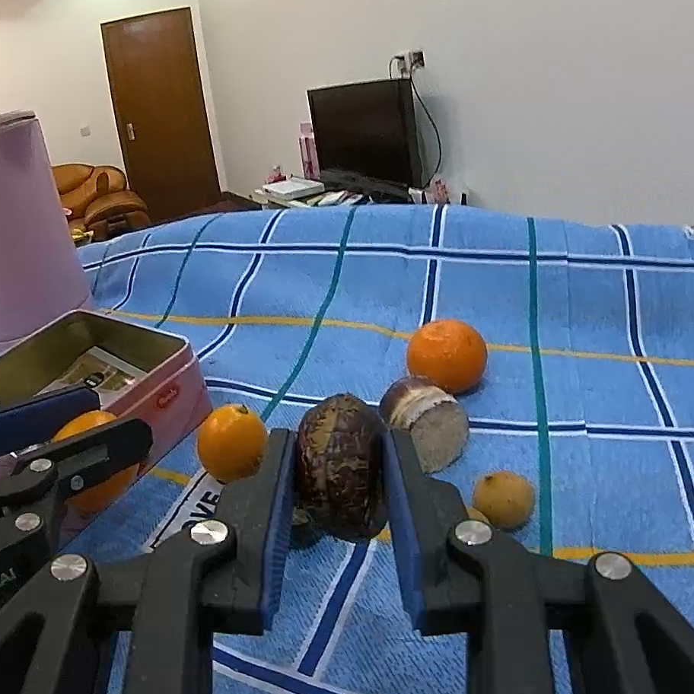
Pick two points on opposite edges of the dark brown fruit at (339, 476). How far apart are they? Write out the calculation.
Physical size ≈ 3.8 cm
Opposite edges: (339, 393), (339, 539)
Size in the image = 539 - 393 = 146 px
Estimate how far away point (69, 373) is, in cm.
32.9
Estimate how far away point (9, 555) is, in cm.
8.0
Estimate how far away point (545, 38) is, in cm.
112.4
